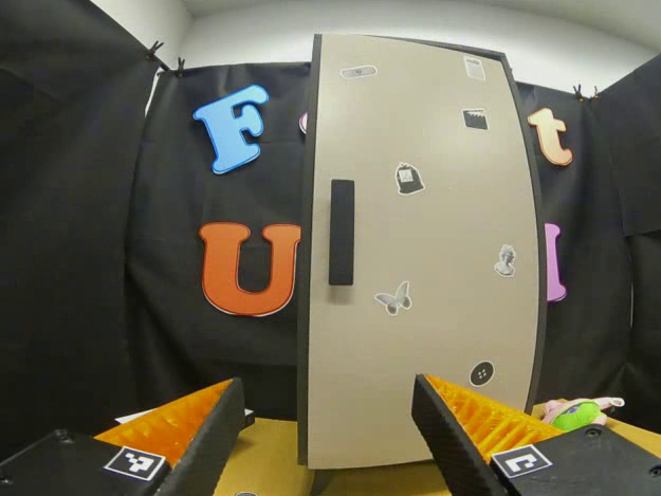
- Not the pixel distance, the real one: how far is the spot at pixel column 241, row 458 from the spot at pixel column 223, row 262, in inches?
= 22.7
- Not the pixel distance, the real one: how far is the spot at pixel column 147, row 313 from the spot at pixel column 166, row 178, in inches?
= 18.6
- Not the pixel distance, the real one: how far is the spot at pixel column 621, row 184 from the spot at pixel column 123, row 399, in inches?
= 70.7
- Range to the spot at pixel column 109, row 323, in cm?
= 79.2
